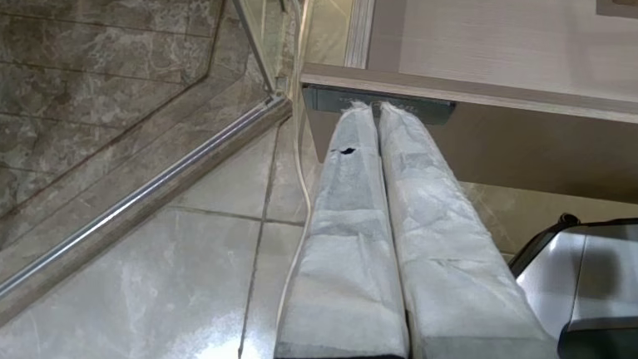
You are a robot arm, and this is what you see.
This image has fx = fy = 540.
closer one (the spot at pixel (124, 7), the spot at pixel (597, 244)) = spot at pixel (597, 244)
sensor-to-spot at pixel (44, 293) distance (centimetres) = 71.8
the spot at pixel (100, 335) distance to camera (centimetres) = 70.6
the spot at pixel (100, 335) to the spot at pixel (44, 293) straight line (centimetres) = 9.4
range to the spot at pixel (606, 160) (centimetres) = 37.3
